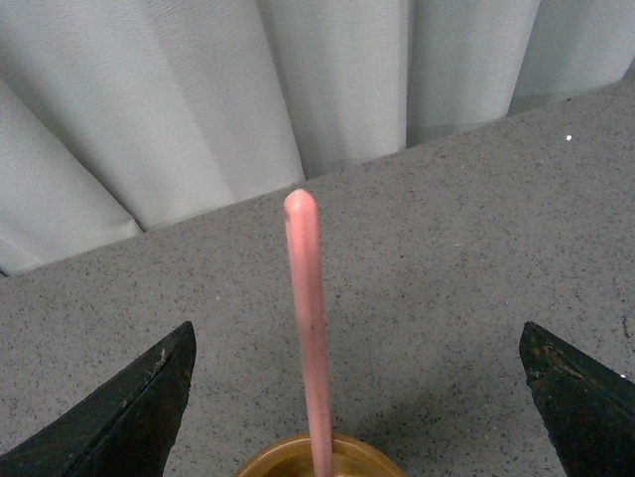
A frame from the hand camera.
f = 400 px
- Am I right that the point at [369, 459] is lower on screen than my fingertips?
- yes
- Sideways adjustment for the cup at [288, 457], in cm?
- left 1.9 cm
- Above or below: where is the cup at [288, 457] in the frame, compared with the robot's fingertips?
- below
